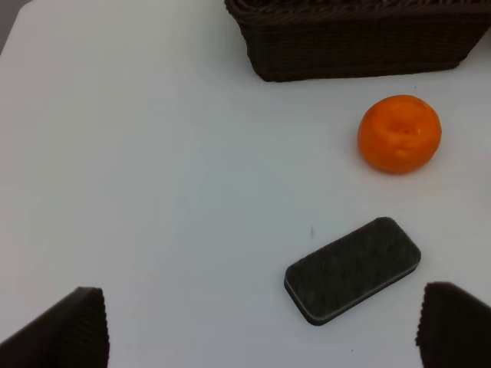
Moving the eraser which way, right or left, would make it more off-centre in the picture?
Right.
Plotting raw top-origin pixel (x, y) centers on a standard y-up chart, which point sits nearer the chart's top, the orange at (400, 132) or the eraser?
The eraser.
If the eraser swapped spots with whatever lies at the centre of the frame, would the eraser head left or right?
Left.
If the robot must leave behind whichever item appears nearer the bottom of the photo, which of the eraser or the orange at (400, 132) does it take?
The orange.
